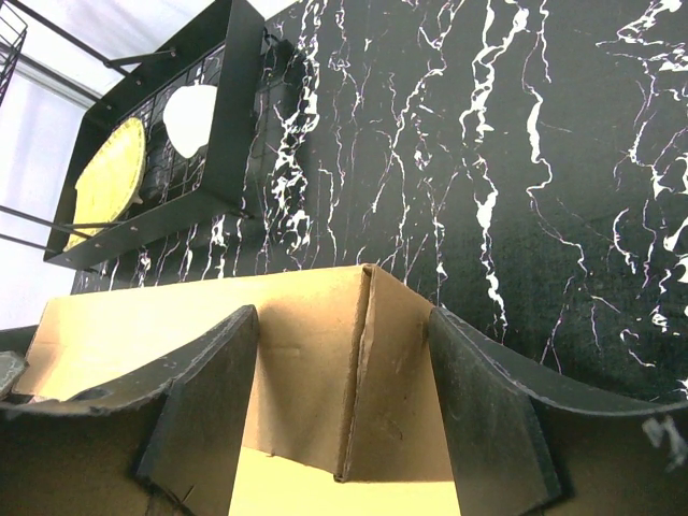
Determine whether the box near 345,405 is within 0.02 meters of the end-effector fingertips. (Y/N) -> N
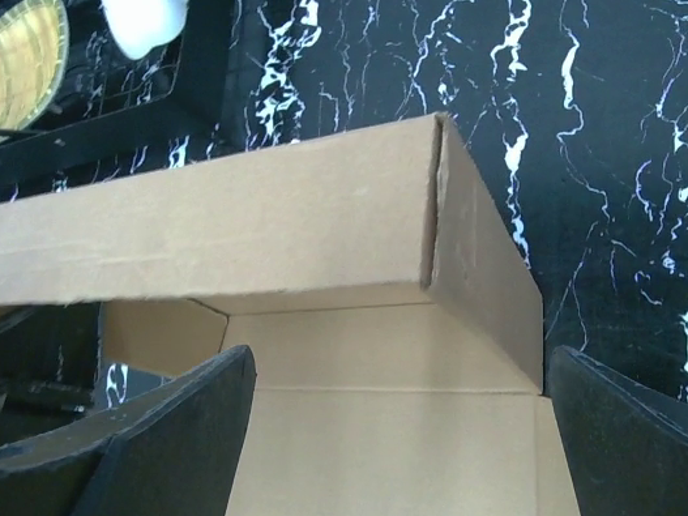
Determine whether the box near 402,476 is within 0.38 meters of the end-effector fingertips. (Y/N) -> Y
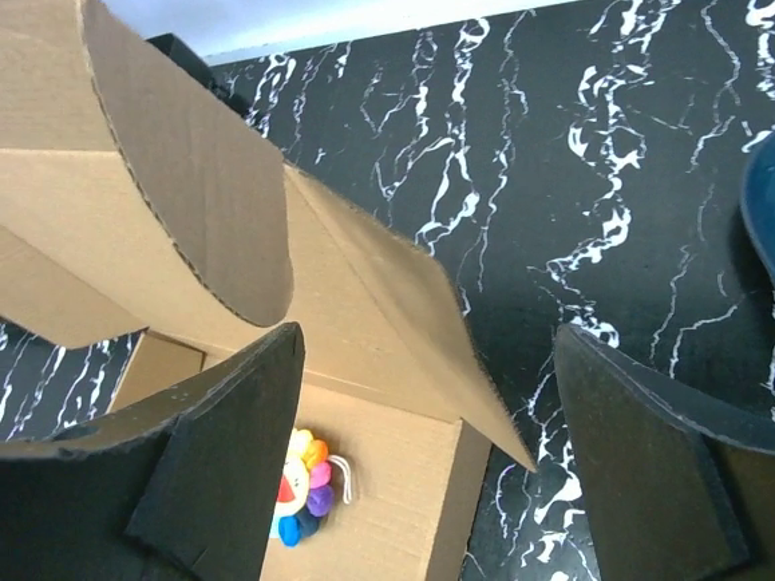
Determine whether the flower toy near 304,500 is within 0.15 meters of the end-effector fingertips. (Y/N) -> N
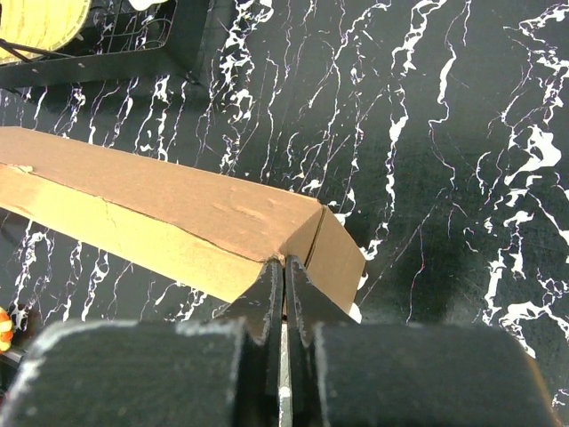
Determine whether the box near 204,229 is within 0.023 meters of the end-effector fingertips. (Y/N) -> N
